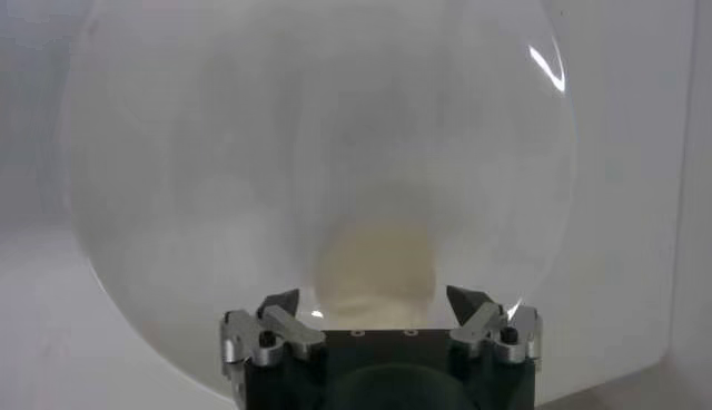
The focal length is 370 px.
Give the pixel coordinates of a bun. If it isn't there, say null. [373, 265]
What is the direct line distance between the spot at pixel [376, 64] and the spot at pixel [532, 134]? 5.2 inches
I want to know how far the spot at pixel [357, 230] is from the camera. 9.7 inches
